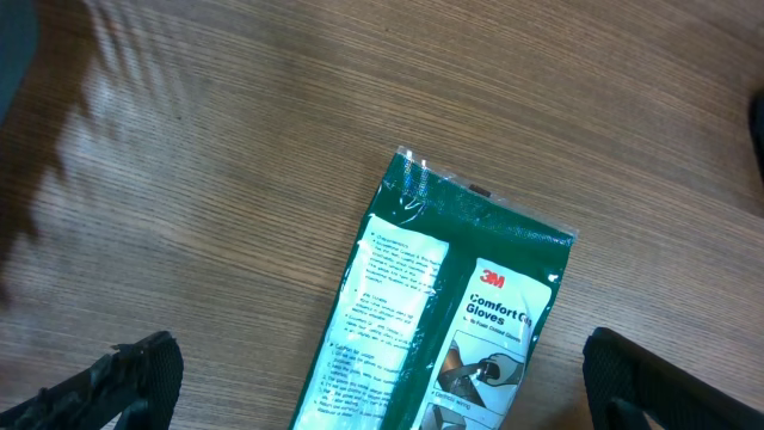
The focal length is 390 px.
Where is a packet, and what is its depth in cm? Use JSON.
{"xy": [457, 262], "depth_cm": 23.8}
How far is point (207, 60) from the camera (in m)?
0.230
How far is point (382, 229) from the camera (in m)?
0.234
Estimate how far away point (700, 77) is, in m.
0.305
